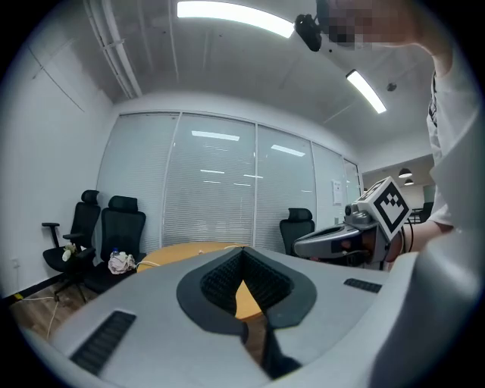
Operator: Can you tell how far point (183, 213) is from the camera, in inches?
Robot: 46.2 in
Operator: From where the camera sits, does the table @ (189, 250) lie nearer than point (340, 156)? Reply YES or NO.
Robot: YES
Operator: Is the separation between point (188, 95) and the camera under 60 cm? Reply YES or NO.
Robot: NO
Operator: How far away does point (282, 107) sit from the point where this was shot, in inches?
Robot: 67.4 in
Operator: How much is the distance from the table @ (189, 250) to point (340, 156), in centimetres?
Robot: 315.0 cm
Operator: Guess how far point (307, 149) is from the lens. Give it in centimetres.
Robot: 172.6 cm
